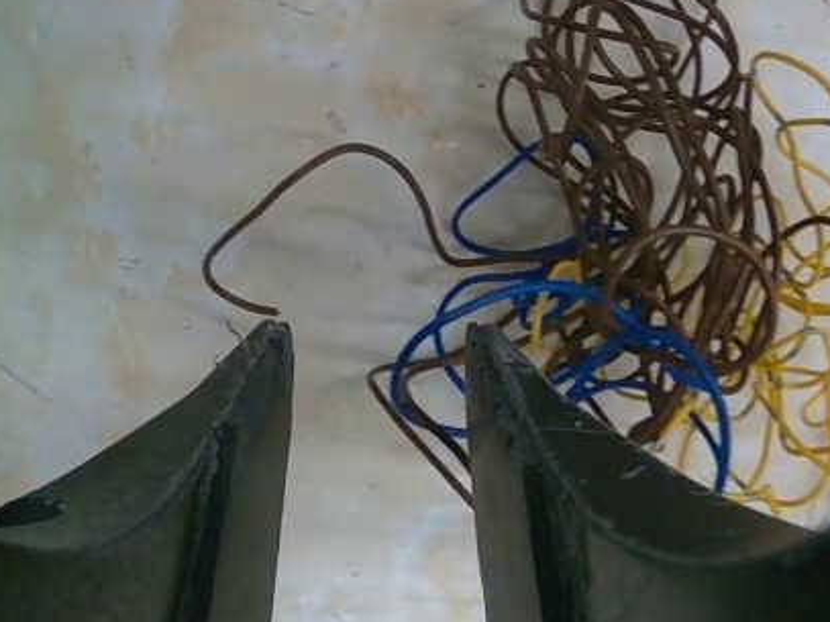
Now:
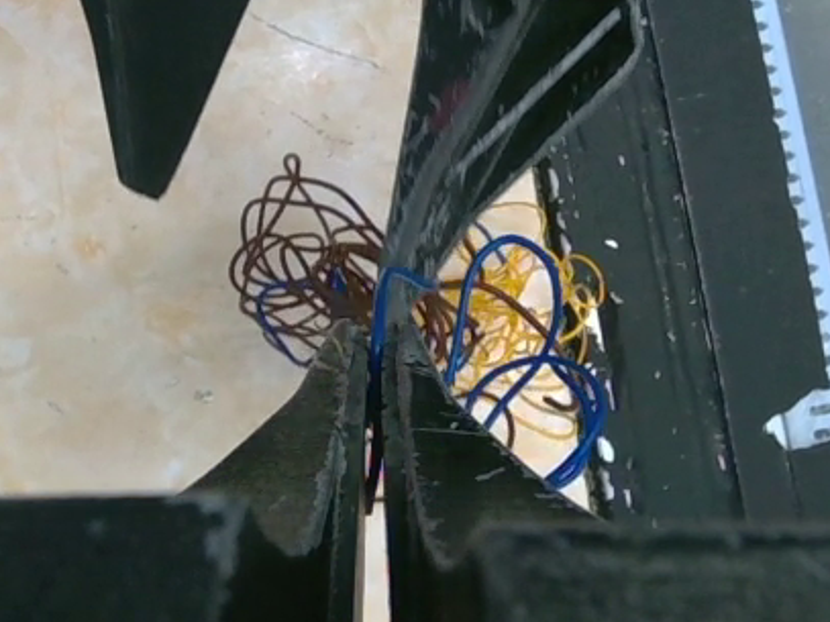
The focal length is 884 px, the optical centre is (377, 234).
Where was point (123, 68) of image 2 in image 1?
moved
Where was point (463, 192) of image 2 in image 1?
moved
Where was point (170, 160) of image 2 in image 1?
moved
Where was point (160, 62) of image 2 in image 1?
moved
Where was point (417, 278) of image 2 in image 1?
moved
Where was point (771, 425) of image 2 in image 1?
out of view
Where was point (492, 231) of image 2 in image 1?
out of view
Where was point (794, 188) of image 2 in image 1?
out of view
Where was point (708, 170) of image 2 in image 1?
out of view
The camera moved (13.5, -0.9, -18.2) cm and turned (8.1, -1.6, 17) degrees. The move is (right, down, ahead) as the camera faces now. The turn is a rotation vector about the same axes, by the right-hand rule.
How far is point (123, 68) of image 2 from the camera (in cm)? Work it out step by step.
Same point in image 1: it moved, so can't triangulate
Estimated depth: about 19.1 cm
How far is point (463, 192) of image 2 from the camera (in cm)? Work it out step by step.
Same point in image 1: it moved, so can't triangulate
Estimated depth: about 18.0 cm
